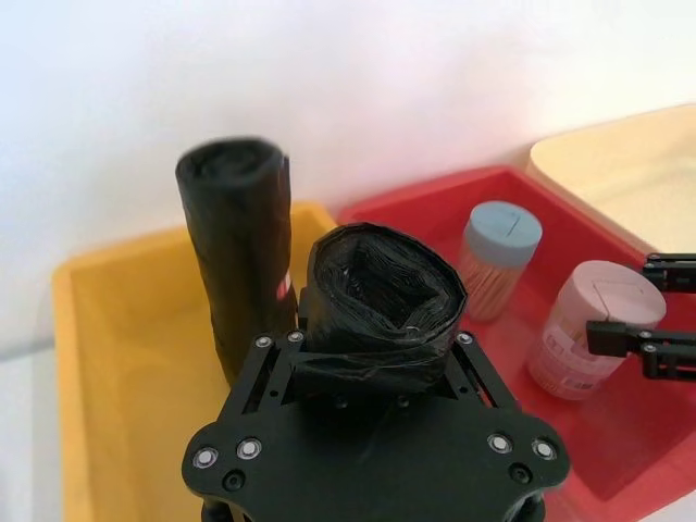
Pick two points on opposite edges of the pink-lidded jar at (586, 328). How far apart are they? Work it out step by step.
Actual size ≈ 9.6 cm
Endpoints: (538, 382), (637, 273)
Size in the image = √((637 − 538)² + (382 − 273)²) = 147 px
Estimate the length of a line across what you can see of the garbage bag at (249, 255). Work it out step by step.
Actual size ≈ 4.6 cm
Endpoints: (199, 267), (290, 246)
Size in the image = √((290 − 199)² + (267 − 246)²) = 93 px
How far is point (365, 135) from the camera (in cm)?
32.0
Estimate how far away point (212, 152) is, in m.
0.202
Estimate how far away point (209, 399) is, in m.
0.275
